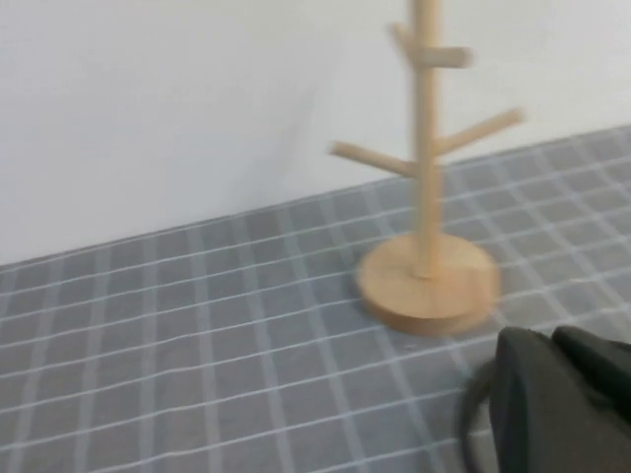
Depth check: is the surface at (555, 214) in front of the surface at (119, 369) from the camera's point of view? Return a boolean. False
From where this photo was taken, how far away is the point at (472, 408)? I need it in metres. 0.417 metres, roughly.
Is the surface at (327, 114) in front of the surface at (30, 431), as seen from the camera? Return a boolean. False
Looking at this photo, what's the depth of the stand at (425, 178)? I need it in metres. Maybe 0.443 metres.
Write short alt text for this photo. A pegged wooden stand on a dark grey checked surface.
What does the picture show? A light wooden stand with a round base and several pegs sits on a dark grey surface with a pale grid pattern, in front of a plain white background, with a dark object at the lower right.
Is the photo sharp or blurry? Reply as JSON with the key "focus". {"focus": "blurry"}
